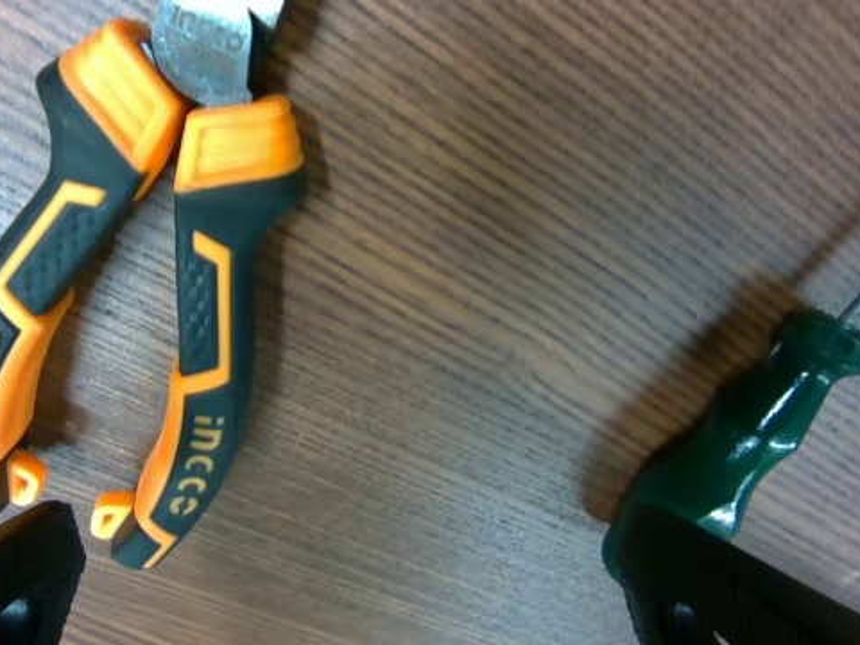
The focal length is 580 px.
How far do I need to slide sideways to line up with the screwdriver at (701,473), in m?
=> Right by 0.075 m
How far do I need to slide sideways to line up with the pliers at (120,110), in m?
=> Left by 0.034 m
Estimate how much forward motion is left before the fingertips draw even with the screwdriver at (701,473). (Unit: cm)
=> 2.6 cm
